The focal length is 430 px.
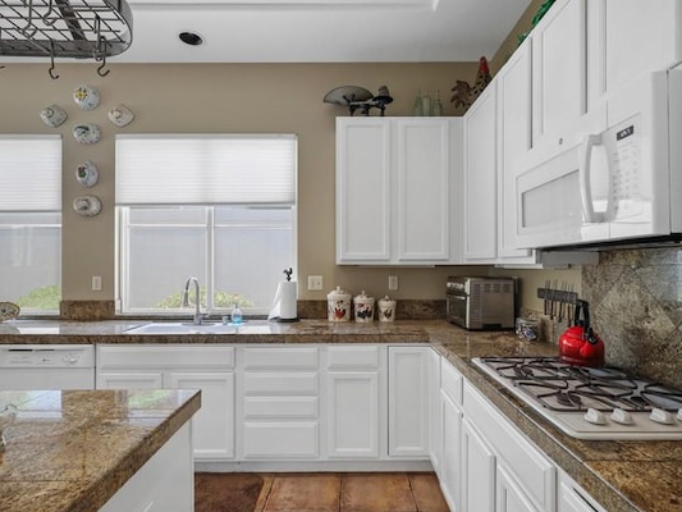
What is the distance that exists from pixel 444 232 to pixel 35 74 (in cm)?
334

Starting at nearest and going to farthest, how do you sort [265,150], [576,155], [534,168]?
[576,155], [534,168], [265,150]

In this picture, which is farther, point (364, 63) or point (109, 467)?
point (364, 63)

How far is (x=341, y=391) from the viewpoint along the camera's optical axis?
2.65 meters

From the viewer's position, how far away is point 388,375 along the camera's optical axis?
2.64 meters

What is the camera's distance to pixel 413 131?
9.76 feet

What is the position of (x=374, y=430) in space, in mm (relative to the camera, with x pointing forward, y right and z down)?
(2641, 205, 1075)

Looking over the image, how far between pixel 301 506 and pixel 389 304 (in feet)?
4.64

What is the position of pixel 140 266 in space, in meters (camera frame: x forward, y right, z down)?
(3.39, -1.57, 0.09)

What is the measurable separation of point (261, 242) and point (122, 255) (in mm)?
1098

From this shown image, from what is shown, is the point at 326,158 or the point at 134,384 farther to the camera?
the point at 326,158

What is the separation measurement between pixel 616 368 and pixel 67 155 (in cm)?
381

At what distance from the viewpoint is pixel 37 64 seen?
336cm

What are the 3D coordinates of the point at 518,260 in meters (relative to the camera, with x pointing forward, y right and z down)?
(2.05, 0.85, 0.02)

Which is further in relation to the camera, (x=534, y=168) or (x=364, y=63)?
(x=364, y=63)

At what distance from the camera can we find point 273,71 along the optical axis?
335 centimetres

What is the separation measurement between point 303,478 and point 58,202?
8.99 feet

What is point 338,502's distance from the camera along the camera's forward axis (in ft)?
7.78

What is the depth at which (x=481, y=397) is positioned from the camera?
1.61 meters

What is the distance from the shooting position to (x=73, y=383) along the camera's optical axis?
267 centimetres

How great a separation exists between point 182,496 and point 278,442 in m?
1.44

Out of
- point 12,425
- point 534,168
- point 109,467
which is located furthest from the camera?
point 534,168

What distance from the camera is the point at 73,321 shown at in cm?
325
